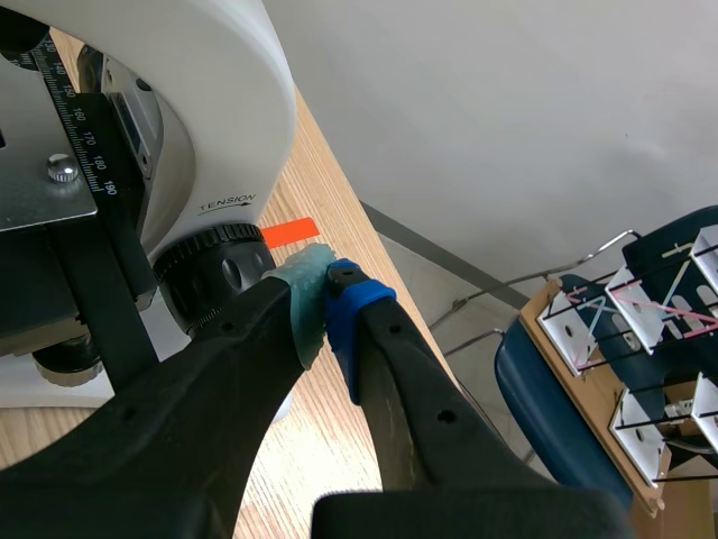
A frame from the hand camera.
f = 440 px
**At what distance from the camera does the surface at [44, 302] appear?**
About 0.126 m.

**What is the distance between the surface at [441, 76] and the surface at [252, 272], measured point to point?**
About 0.874 m.

**Which is nearest the camera out of the surface at [252, 272] and the surface at [324, 75]?**
The surface at [252, 272].

**From the camera's point of view, is the surface at [356, 371] or the surface at [441, 76] farther away?**
The surface at [441, 76].

**Tell me if the surface at [427, 113] is beyond 0.76 m from the camera. Write 1 for yes and 0 for no.**
1

